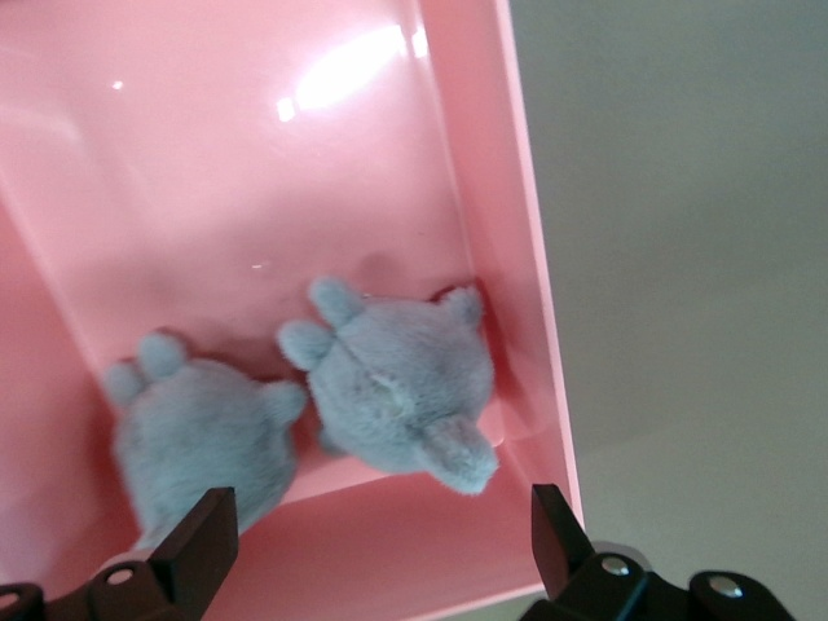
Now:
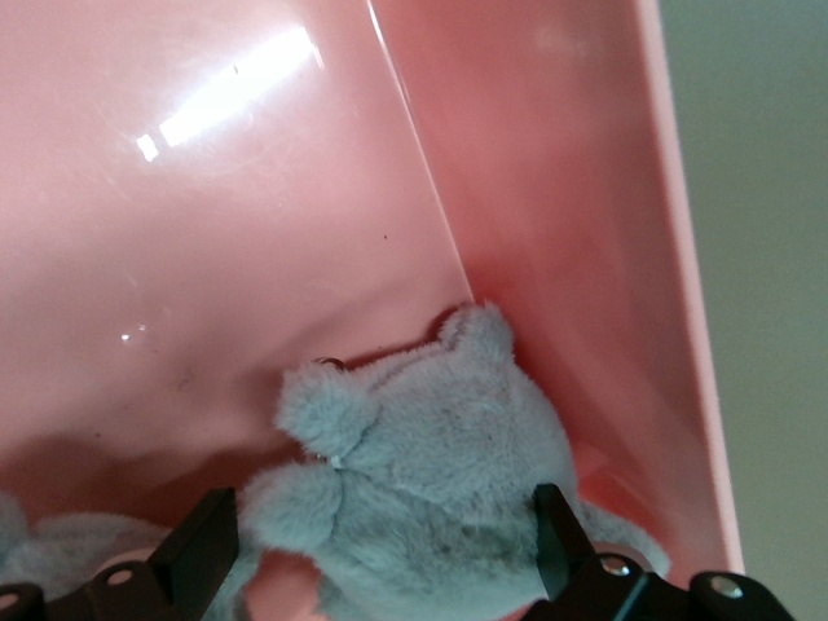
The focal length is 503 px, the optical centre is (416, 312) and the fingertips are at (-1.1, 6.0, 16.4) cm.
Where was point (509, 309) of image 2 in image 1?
[490, 301]
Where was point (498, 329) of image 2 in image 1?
[469, 303]
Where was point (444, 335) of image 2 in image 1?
[442, 301]
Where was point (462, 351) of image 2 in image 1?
[439, 307]
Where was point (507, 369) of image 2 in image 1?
[459, 326]
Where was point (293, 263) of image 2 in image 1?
[359, 231]
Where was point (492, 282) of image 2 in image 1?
[482, 276]
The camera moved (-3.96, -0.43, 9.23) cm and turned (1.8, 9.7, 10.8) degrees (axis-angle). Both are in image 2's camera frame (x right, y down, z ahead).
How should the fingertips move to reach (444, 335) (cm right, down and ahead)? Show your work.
In image 1: (442, 301)
Lens distortion: small
With the camera's turn undone = (442, 301) rotated by (-1.8, -9.7, -10.8) degrees = (356, 320)
Disparity in x = 356 − 444 = -88 px
Pixels from centre = 356 − 416 = -60 px
Depth = (focal length × move right − pixels from centre × move ahead) / disparity = (503 × (-3.96) − (-60) × 9.23) / (-88) = (-1991.88 − (-553.8)) / (-88) = -1438.08 / (-88) = 16.3 cm
Right of the camera = (x − centre x) × depth / focal length = (444 − 416) × 16.3 / 503 = 0.9 cm
Down from the camera = (y − centre y) × depth / focal length = (335 − 312) × 16.3 / 503 = 0.7 cm
From the fingertips = (right, down, depth) − fingertips = (0.9, 0.7, 16.3) − (-1.1, 6.0, 16.4) = (2.0, -5.3, -0.1) cm
Is that point where the fingertips would close? no
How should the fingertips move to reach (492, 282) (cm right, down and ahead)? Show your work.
In image 1: (482, 276)
Lens distortion: small
With the camera's turn undone = (482, 276) rotated by (-1.8, -9.7, -10.8) degrees = (391, 288)
Disparity in x = 391 − 492 = -101 px
Pixels from centre = 391 − 416 = -25 px
Depth = (focal length × move right − pixels from centre × move ahead) / disparity = (503 × (-3.96) − (-25) × 9.23) / (-101) = (-1991.88 − (-230.75)) / (-101) = -1761.13 / (-101) = 17.4 cm
Right of the camera = (x − centre x) × depth / focal length = (492 − 416) × 17.4 / 503 = 2.6 cm
Down from the camera = (y − centre y) × depth / focal length = (282 − 312) × 17.4 / 503 = -1.0 cm
From the fingertips = (right, down, depth) − fingertips = (2.6, -1.0, 17.4) − (-1.1, 6.0, 16.4) = (3.7, -7.0, 1.0) cm
Is that point where the fingertips would close? no
